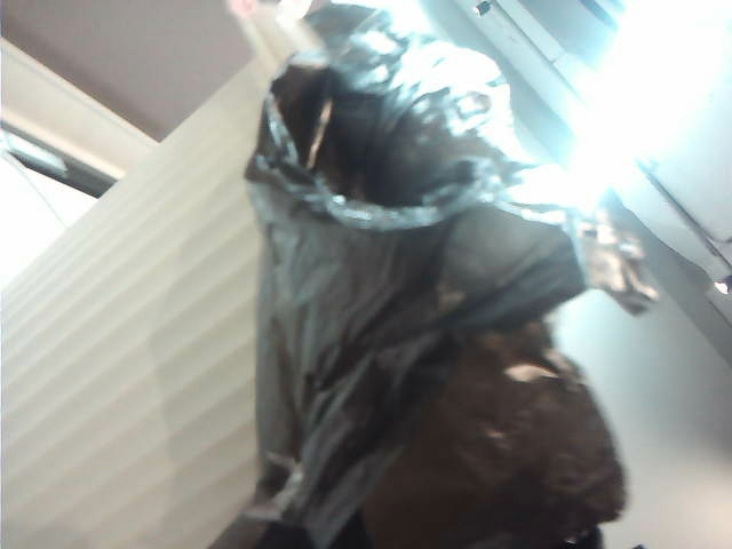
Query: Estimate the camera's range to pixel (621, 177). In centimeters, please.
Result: Depth: 469.9 cm.
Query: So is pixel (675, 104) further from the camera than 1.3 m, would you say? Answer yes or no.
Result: Yes
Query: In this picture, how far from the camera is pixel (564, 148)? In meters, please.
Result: The depth is 5.202 m.
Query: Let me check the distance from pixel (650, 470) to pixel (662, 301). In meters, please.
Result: Roughly 1.537 m.
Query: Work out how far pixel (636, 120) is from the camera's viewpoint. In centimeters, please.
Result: Around 383.7 cm.
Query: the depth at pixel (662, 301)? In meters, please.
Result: I'd estimate 4.904 m.
